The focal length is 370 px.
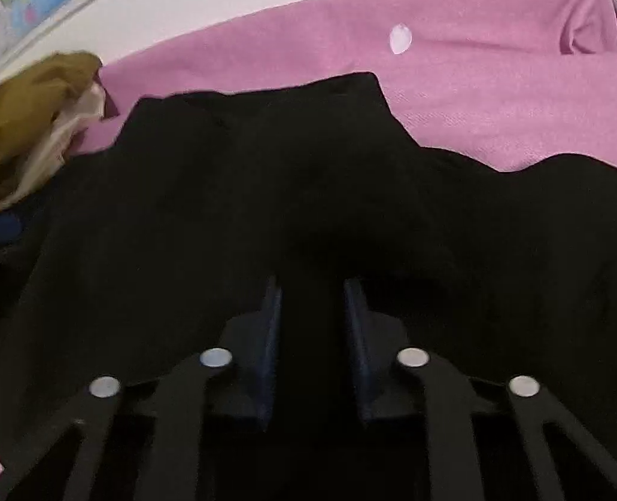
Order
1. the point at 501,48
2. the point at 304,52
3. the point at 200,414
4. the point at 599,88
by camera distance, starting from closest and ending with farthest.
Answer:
the point at 200,414 → the point at 599,88 → the point at 501,48 → the point at 304,52

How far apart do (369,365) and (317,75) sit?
12.84 inches

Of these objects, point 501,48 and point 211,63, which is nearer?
point 501,48

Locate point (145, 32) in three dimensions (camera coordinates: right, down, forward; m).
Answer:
(-0.202, -0.259, 0.361)

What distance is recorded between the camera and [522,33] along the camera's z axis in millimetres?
261

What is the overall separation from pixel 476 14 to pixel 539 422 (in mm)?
344

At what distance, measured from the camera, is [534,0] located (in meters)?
0.236

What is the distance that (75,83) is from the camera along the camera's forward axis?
354 millimetres

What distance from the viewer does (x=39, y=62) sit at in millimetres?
340

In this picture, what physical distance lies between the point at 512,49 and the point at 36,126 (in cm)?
49.1

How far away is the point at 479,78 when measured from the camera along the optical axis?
21.3 cm

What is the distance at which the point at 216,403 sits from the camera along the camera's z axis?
0.243ft

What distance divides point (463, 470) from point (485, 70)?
0.252 m

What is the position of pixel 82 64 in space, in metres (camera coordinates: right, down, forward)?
(-0.299, -0.231, 0.371)

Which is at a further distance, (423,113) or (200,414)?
(423,113)

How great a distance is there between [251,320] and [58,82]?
0.412 m

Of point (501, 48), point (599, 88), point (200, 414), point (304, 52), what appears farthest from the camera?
point (304, 52)

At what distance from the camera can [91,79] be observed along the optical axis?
389mm

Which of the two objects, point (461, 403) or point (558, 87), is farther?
point (558, 87)

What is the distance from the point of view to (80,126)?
362mm

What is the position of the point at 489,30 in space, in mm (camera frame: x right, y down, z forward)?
(173, -200, 270)

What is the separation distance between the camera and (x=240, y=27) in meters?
0.331

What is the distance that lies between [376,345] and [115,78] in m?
0.481
